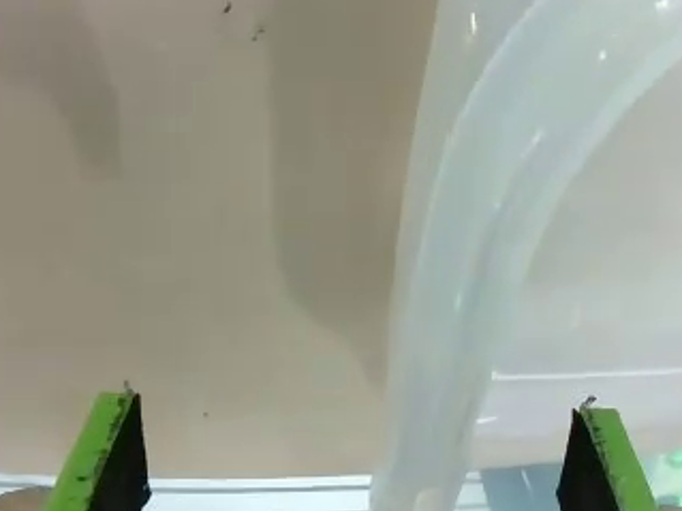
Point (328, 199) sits 182 millimetres from the camera.
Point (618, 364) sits 227 millimetres from the camera.
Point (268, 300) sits 199 millimetres from the camera.
